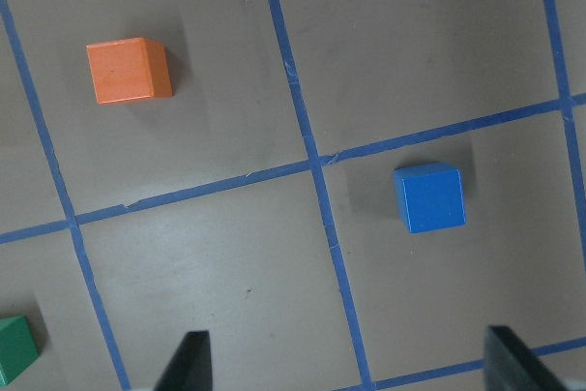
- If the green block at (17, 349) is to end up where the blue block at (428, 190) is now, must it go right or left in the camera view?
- right
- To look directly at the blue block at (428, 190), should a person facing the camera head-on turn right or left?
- left
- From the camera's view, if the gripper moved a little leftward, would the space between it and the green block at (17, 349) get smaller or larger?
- smaller
